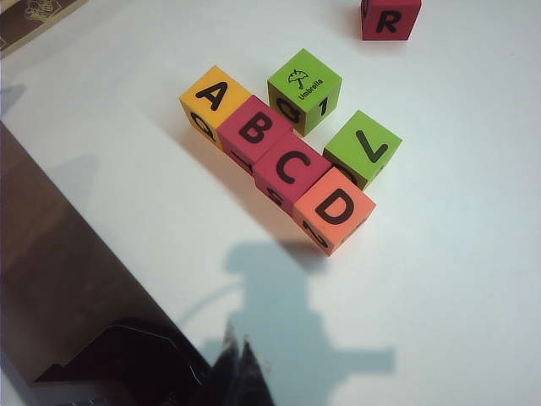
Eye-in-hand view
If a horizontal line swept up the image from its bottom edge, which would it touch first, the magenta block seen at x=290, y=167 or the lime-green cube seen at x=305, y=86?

the magenta block

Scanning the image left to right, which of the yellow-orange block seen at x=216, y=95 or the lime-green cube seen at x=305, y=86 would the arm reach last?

the lime-green cube

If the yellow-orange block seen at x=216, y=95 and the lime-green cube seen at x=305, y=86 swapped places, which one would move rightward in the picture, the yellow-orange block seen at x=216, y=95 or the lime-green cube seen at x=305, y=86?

the yellow-orange block

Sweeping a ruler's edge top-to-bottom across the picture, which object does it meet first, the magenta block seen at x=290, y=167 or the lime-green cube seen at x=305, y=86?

the lime-green cube

